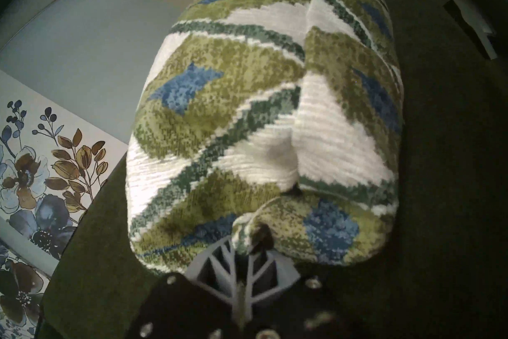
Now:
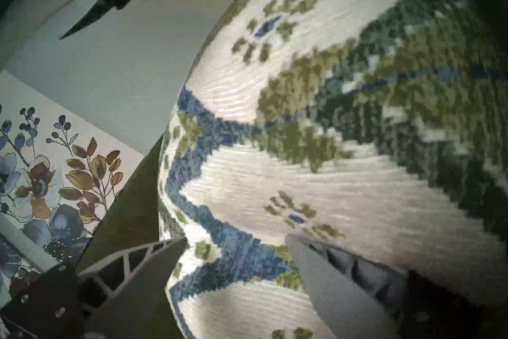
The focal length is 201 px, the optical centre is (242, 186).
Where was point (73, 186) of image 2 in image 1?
[59, 176]
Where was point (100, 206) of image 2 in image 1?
[86, 195]
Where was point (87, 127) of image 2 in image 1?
[72, 118]
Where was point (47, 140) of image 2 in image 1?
[33, 132]
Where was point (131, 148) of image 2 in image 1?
[116, 138]
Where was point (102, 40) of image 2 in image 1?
[88, 36]
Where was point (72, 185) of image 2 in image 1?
[57, 175]
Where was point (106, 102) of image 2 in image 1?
[91, 95]
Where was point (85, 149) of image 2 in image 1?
[71, 139]
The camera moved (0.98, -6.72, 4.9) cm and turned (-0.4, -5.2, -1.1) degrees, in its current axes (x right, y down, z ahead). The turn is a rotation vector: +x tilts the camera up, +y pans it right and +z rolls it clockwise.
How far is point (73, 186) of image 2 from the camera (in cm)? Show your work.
Match in image 1: (59, 176)
Lens distortion: too large to triangulate
Estimated depth ≈ 81.8 cm
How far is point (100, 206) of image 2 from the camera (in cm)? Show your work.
Match in image 1: (86, 195)
Lens distortion: too large to triangulate
Estimated depth ≈ 84.1 cm
